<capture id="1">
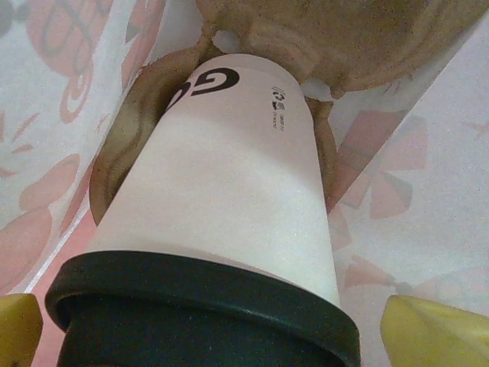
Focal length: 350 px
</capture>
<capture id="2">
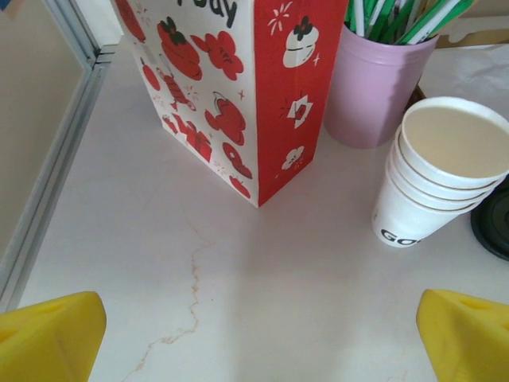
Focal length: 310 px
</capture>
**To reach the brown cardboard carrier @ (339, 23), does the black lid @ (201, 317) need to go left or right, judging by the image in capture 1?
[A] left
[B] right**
B

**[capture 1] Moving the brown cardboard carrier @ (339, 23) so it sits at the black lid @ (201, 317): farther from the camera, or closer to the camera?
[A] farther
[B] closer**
B

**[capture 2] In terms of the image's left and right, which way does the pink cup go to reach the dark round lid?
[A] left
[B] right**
B

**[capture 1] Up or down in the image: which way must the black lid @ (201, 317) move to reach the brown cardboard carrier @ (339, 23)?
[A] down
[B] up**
B

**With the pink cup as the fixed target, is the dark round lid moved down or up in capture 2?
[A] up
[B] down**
A

